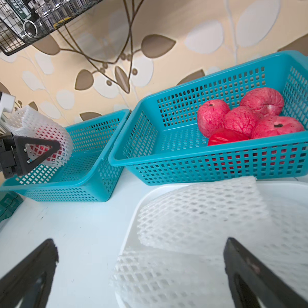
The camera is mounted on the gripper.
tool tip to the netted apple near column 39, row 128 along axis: 23.9 cm
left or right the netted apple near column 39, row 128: left
